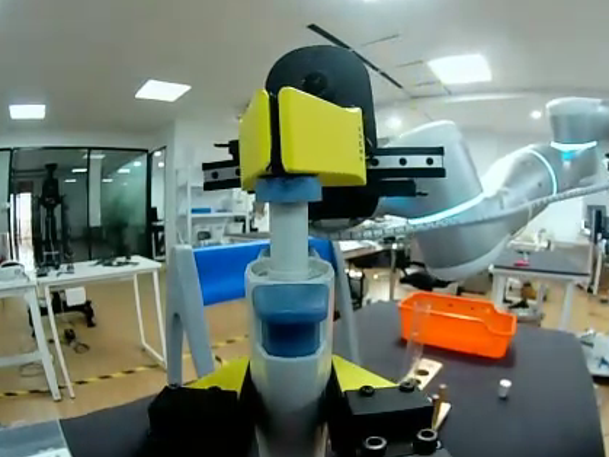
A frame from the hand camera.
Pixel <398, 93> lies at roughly twelve feet from the camera.
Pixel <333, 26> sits seven feet from the camera.
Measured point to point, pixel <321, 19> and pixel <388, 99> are seven feet apart.
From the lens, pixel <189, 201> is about fifteen feet away.
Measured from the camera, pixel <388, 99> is thirteen feet away.
